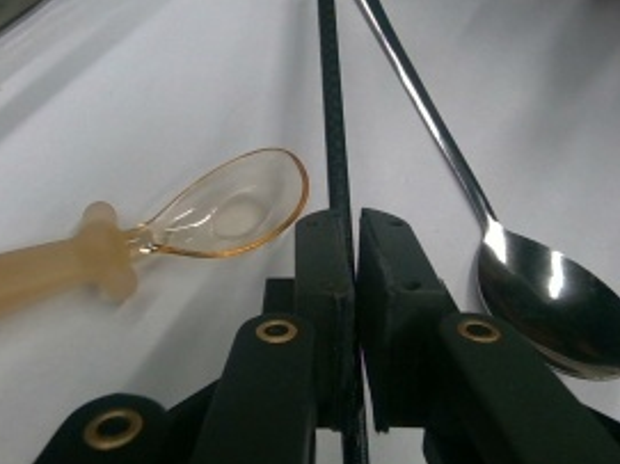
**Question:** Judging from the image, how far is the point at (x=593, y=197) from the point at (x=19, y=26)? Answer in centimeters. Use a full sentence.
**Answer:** The vector from the point at (x=593, y=197) to the point at (x=19, y=26) has a length of 20.1 centimeters.

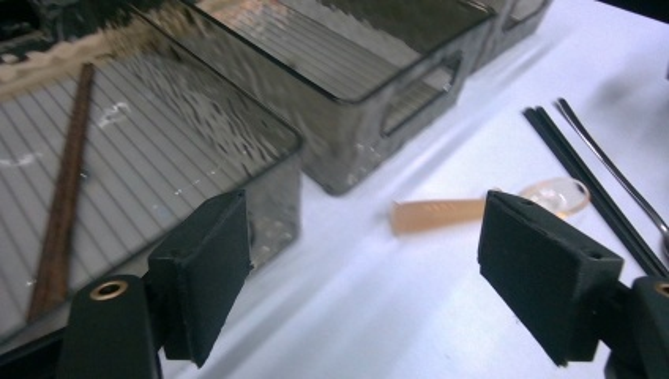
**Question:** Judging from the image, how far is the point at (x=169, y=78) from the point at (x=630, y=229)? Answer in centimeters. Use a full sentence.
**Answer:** The vector from the point at (x=169, y=78) to the point at (x=630, y=229) has a length of 31.9 centimeters.

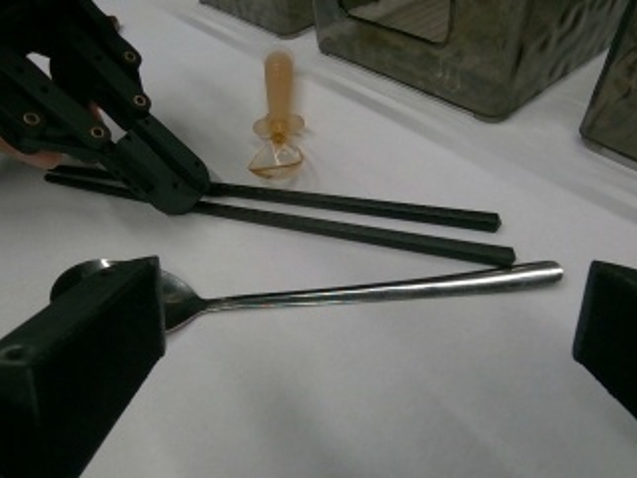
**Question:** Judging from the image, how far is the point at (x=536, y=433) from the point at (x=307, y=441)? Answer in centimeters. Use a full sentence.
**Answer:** The vector from the point at (x=536, y=433) to the point at (x=307, y=441) has a length of 6.7 centimeters.

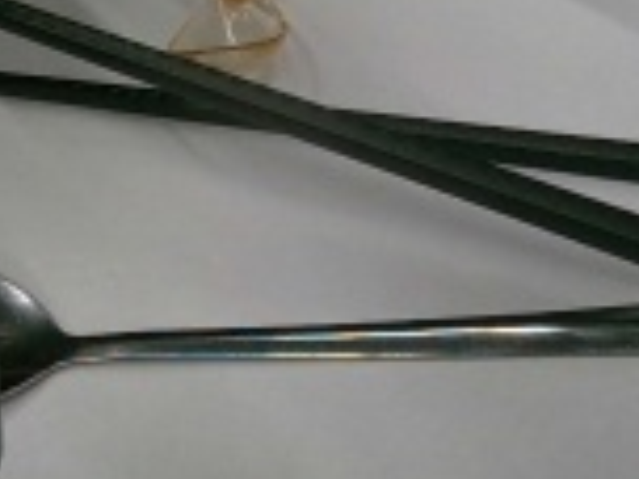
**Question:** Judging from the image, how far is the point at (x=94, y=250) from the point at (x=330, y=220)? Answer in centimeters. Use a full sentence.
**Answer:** The vector from the point at (x=94, y=250) to the point at (x=330, y=220) has a length of 4.7 centimeters.

